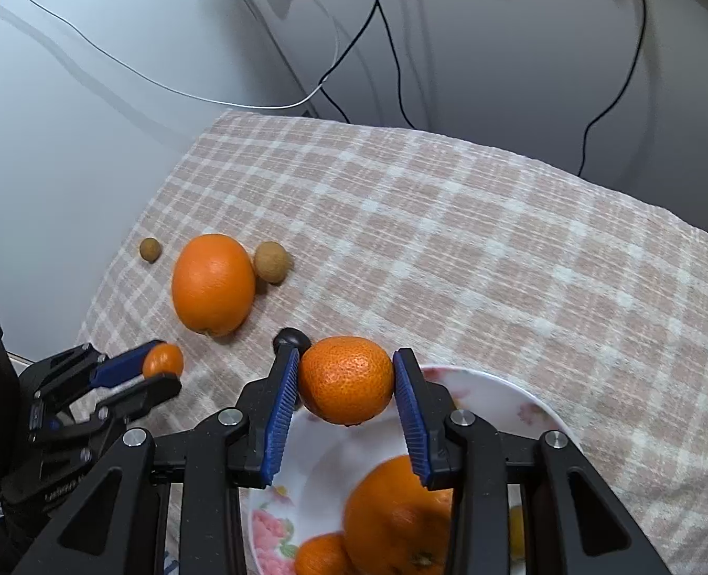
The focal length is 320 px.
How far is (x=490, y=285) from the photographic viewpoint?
189mm

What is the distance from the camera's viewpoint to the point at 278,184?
0.928 ft

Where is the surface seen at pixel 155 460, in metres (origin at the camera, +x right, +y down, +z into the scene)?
(-0.050, 0.045, 0.062)

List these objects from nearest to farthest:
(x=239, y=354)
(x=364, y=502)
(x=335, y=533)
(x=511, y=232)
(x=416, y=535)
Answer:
(x=416, y=535) < (x=364, y=502) < (x=335, y=533) < (x=511, y=232) < (x=239, y=354)

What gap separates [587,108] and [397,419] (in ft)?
1.21

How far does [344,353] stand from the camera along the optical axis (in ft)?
0.39

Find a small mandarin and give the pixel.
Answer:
[326,564]

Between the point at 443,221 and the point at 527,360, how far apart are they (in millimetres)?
108

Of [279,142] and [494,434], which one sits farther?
[279,142]

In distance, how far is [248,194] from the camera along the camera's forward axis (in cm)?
29.2

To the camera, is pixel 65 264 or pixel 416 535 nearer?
pixel 416 535

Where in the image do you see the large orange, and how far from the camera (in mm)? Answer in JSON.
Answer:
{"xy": [213, 284], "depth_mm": 200}

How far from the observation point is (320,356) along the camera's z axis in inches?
4.65

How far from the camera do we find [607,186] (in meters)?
0.31

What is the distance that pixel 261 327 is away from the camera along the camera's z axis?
23.1 cm

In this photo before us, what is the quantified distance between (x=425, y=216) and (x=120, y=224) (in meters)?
0.39

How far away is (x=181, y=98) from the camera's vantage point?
34.4 centimetres

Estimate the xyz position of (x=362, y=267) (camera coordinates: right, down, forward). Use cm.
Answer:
(0.6, -1.4, 22.3)

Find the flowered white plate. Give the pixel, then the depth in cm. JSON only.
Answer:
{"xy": [497, 389], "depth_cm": 13.8}

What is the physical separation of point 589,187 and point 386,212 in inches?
6.36
